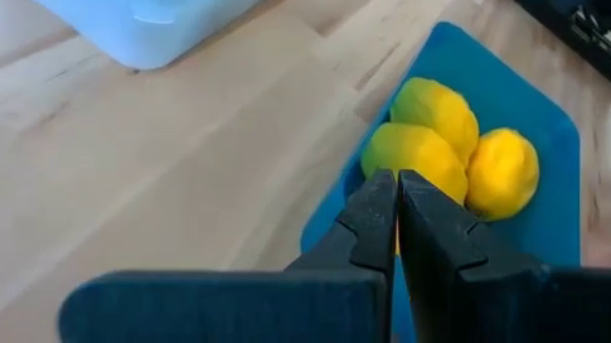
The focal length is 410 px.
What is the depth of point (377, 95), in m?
0.307
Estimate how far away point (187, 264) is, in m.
0.180
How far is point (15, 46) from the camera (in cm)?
19.7
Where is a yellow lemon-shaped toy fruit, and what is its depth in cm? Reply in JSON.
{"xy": [405, 146], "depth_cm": 22.6}
